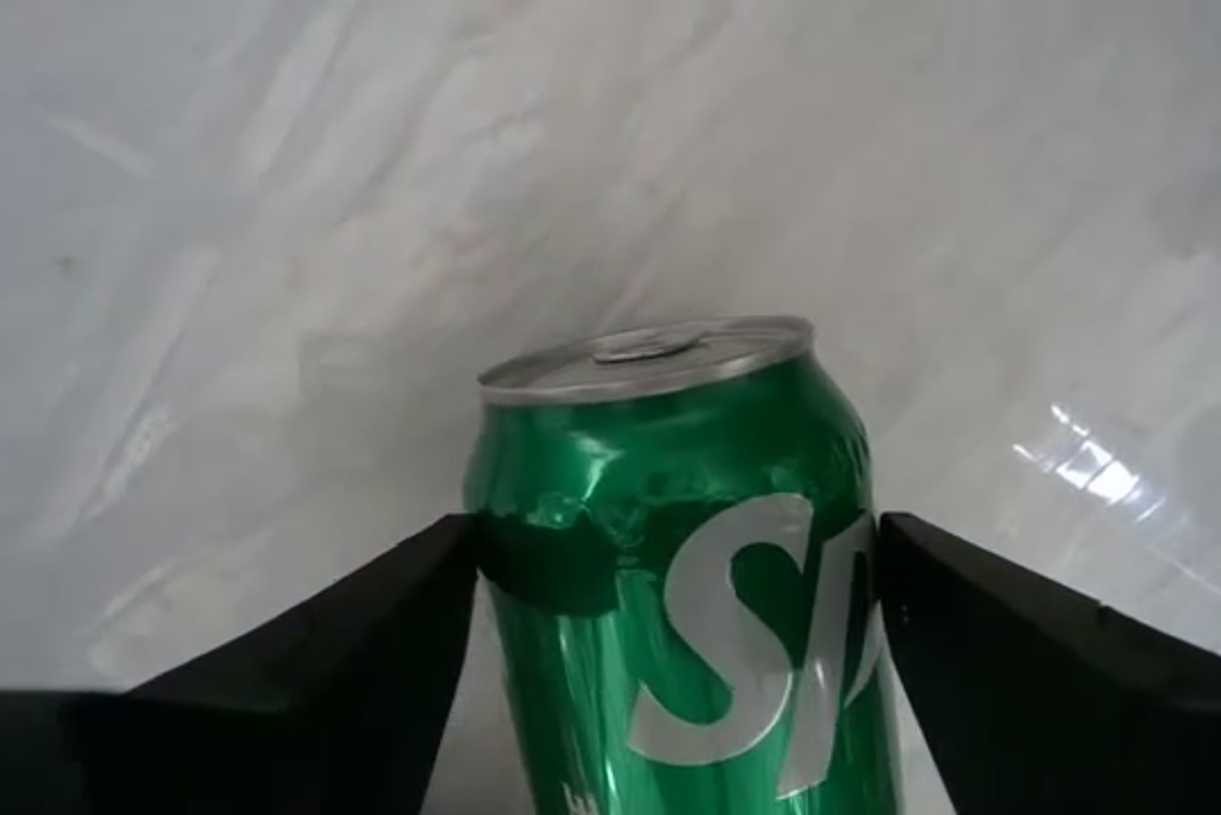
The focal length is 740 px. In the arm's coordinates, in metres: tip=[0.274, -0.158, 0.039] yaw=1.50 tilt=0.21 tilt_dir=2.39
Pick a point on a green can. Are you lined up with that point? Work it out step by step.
Green can: at (684, 566)
Going straight down, the gripper lands at: (664, 543)
Gap right in the picture ≈ -0.003 m
Gap up in the picture ≈ 0.006 m, ignoring height (the point only appears below the landing spot because of the viewpoint)
Picture right, in the arm's axes = (cos(yaw), sin(yaw)) = (cos(1.50), sin(1.50)) = (0.071, 0.997)
Picture up, in the arm's axes = (-sin(yaw), cos(yaw)) = (-0.997, 0.071)
Move = gap right * picture right + gap up * picture up = -0.003 * (0.071, 0.997) + 0.006 * (-0.997, 0.071) = (-0.006, -0.003) m
Target = tip + move = (0.274, -0.158) + (-0.006, -0.003) = (0.268, -0.161) m
Distance to move = sqrt((-0.006)^2 + (-0.003)^2) = 0.007 m
Lined up (within 0.02 m)? 0.007 < 0.02, so yes
